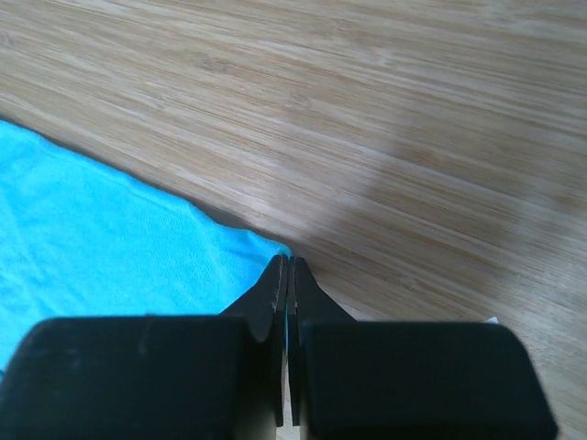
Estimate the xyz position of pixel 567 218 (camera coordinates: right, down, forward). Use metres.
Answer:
(0.084, 0.000, 0.109)

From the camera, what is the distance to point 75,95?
0.628ft

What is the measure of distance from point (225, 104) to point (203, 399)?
5.50 inches

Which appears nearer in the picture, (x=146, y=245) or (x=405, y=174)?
(x=405, y=174)

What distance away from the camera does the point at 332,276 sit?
0.486ft

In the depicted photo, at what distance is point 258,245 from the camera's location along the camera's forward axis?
158mm

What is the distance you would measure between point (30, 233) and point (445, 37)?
26.0 centimetres

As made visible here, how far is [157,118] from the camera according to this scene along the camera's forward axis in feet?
0.559

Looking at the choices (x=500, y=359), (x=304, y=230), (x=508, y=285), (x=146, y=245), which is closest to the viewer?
(x=500, y=359)

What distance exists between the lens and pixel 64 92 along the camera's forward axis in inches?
7.65

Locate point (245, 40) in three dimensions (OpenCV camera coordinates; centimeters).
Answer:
(-2.0, -7.1, 14.2)

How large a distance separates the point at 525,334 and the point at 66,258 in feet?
0.802

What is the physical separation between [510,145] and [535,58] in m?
0.025

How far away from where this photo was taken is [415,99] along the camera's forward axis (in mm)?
121

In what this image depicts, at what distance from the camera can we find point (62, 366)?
0.104 feet

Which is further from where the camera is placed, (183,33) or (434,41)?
(183,33)

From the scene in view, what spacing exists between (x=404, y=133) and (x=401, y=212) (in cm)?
2.8

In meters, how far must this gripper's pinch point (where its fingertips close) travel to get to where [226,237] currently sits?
0.034

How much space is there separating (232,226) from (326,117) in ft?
0.214

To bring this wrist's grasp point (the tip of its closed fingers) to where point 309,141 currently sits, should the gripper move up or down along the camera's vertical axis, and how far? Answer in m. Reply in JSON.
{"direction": "up", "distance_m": 0.048}

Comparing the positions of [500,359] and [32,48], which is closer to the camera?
[500,359]

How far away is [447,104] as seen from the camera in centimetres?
11.7

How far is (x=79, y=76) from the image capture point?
7.36 inches

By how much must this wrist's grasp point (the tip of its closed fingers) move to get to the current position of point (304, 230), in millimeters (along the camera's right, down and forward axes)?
(7, -13, 0)

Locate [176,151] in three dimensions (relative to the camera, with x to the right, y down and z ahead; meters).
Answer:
(-0.056, -0.032, 0.170)

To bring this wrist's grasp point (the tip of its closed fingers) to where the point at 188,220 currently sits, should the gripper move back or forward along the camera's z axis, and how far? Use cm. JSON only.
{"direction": "forward", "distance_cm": 2.4}

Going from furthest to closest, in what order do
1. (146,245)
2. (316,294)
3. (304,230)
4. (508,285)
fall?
(146,245) > (304,230) > (508,285) > (316,294)
